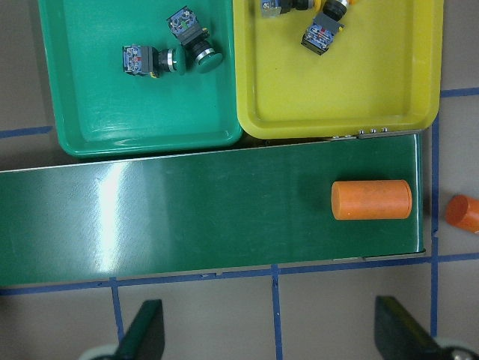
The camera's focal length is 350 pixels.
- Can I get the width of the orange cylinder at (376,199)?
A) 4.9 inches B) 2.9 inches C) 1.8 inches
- C) 1.8 inches
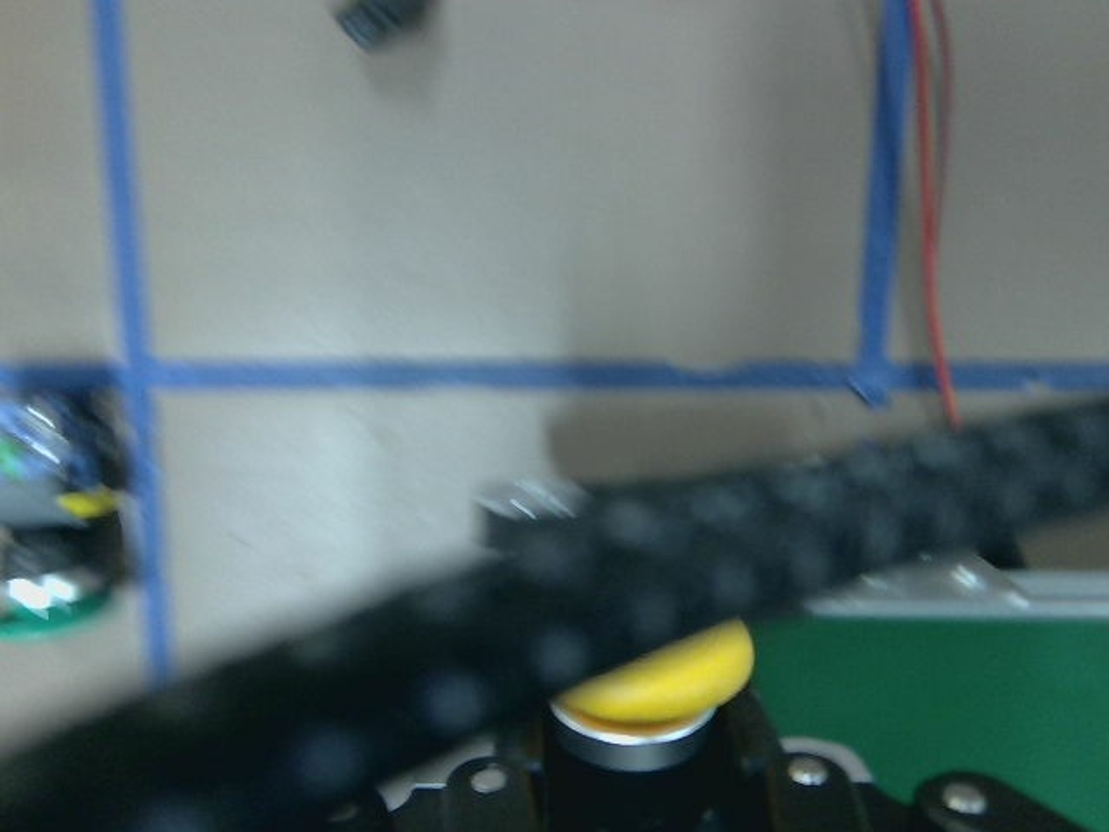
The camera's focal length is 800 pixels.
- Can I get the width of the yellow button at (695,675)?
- 0.4 inches
